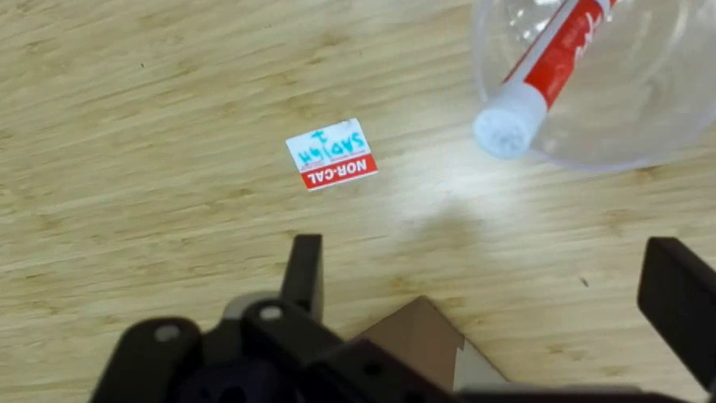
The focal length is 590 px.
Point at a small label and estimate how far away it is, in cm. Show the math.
Position in the image: (332, 154)
Opposite edges: (323, 128), (340, 183)
Span in pixels = √((340 - 323)² + (183 - 128)²) = 58 px
Actual span ≈ 3.8 cm
Depth = focal length × actual span / span in pixels = 590 × 3.8 / 58 = 38.7 cm
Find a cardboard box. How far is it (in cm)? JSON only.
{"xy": [418, 339], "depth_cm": 37.2}
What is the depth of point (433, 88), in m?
0.337
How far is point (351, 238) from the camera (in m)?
0.398
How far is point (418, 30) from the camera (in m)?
0.323
